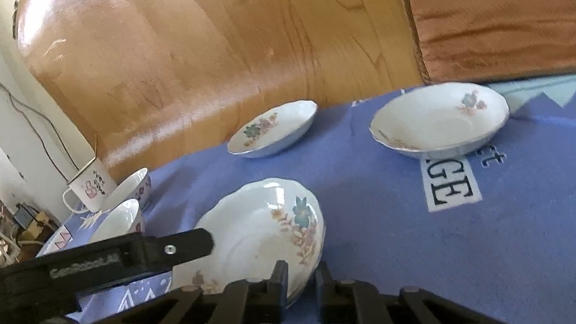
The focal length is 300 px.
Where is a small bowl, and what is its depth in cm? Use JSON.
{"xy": [264, 134], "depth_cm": 37.3}
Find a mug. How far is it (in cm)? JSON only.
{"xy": [93, 184], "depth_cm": 47.0}
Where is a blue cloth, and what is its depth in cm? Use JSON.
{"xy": [533, 255], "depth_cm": 11.1}
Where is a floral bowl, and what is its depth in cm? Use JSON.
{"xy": [271, 220], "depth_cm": 18.9}
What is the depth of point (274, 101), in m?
0.420
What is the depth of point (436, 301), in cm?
7.6
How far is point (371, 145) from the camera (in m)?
0.250
